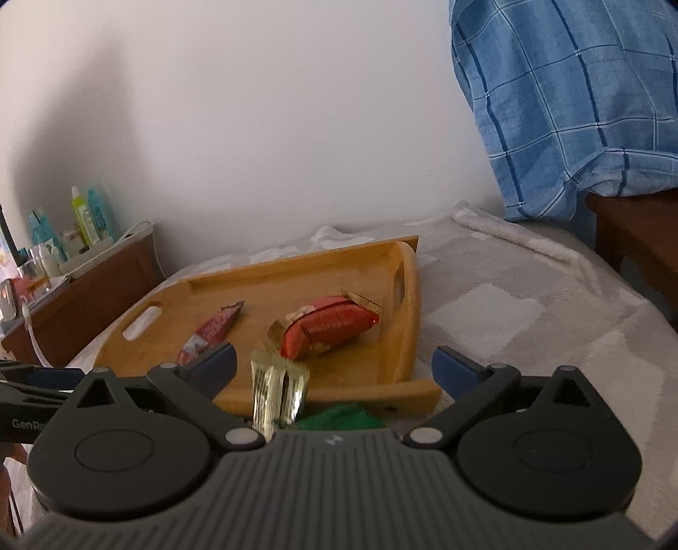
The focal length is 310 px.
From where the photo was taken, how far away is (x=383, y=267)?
1.186 ft

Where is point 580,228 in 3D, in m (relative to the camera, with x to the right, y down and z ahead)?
(0.396, -0.066, 0.394)

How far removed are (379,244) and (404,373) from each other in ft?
0.736

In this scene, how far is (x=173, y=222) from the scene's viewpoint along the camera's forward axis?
2.412ft

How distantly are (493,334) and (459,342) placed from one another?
0.029m

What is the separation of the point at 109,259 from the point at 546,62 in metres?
0.919

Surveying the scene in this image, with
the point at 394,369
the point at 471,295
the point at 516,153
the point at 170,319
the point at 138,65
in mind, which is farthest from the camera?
the point at 138,65

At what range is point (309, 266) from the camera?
0.410 m

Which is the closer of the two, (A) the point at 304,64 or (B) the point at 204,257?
(A) the point at 304,64

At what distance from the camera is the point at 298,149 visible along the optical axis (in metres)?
0.599

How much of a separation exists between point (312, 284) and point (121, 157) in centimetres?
72.5

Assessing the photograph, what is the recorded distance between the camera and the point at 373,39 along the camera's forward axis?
18.40 inches

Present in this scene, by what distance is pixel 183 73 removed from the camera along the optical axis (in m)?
0.562

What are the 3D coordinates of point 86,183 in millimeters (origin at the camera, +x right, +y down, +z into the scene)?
(-792, -274, 746)

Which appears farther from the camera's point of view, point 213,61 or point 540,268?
point 213,61

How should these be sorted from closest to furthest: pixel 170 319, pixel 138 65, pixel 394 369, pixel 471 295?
1. pixel 394 369
2. pixel 471 295
3. pixel 170 319
4. pixel 138 65

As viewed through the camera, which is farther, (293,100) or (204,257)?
(204,257)

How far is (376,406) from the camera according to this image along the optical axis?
0.170 metres

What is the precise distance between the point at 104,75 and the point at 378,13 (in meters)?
0.749

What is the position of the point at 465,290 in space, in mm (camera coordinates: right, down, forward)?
(127, 20, 289)

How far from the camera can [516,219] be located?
17.37 inches

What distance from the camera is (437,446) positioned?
5.4 centimetres

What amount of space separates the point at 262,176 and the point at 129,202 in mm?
443
